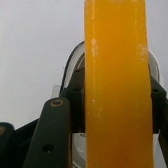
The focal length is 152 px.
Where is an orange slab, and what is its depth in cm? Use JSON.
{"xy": [118, 91], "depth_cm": 7.4}
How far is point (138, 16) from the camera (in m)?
0.079
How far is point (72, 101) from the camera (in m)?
0.083
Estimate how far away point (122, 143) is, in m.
0.072
